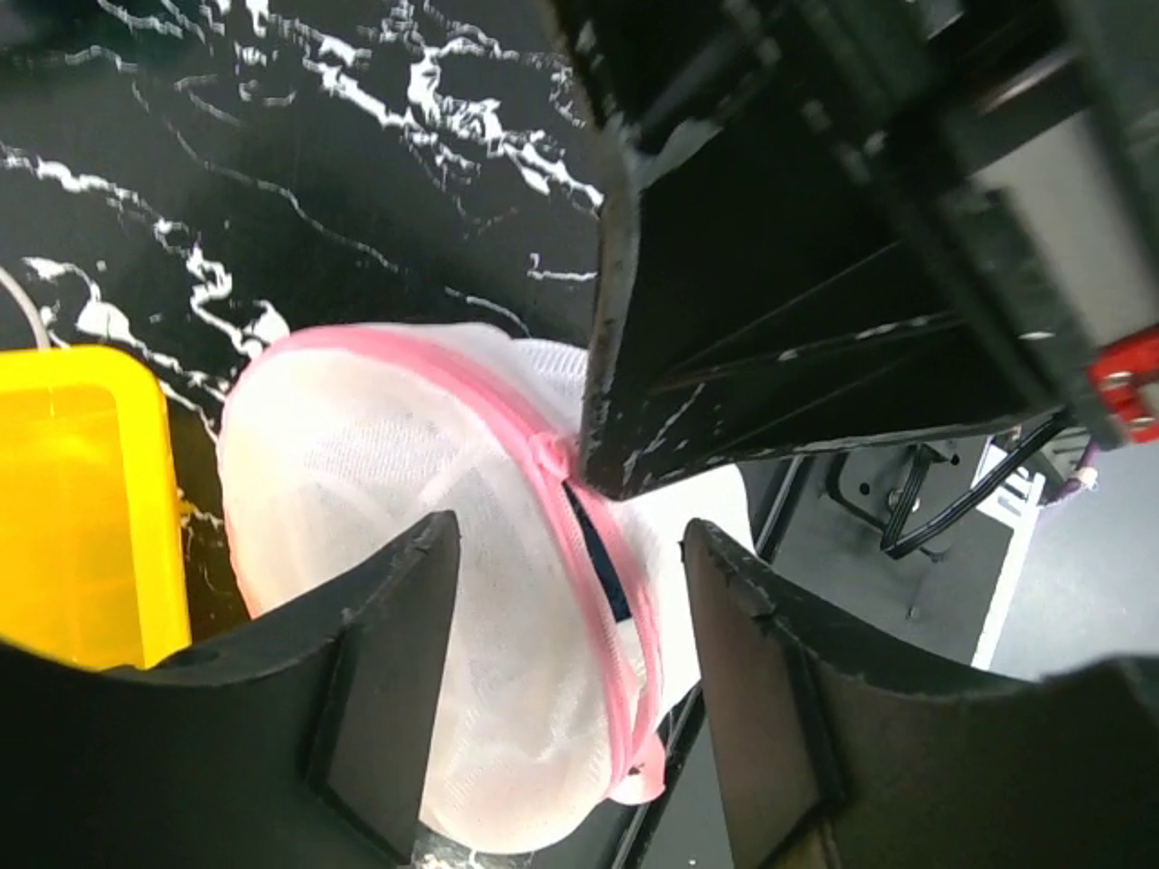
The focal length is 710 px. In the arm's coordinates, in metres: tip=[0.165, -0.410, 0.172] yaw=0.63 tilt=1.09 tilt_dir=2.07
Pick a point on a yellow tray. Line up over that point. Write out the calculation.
Yellow tray: pixel (91, 520)
Going straight down, the gripper lands at: (573, 532)
Error right in the image ≈ -0.148 m
Error up in the image ≈ 0.011 m
Image right, in the arm's axes = (cos(yaw), sin(yaw)) = (cos(0.63), sin(0.63)) = (0.808, 0.589)
Image up, in the arm's axes = (-sin(yaw), cos(yaw)) = (-0.589, 0.808)
Move = error right * image right + error up * image up = -0.148 * (0.808, 0.589) + 0.011 * (-0.589, 0.808) = (-0.126, -0.078) m
Target = tip + move = (0.165, -0.410) + (-0.126, -0.078) = (0.039, -0.488) m
Distance to move = sqrt((-0.126)^2 + (-0.078)^2) = 0.148 m
Lined up to begin with (within 0.02 m)? 0.148 >= 0.02, so no
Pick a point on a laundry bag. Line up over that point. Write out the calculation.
Laundry bag: pixel (359, 429)
Going straight down, the gripper lands at: (573, 532)
Error right in the image ≈ -0.047 m
Error up in the image ≈ 0.024 m
Image right, in the arm's axes = (cos(yaw), sin(yaw)) = (cos(0.63), sin(0.63)) = (0.808, 0.589)
Image up, in the arm's axes = (-sin(yaw), cos(yaw)) = (-0.589, 0.808)
Move = error right * image right + error up * image up = -0.047 * (0.808, 0.589) + 0.024 * (-0.589, 0.808) = (-0.052, -0.008) m
Target = tip + move = (0.165, -0.410) + (-0.052, -0.008) = (0.113, -0.418) m
Distance to move = sqrt((-0.052)^2 + (-0.008)^2) = 0.053 m
Lined up to begin with (within 0.02 m)? 0.053 >= 0.02, so no
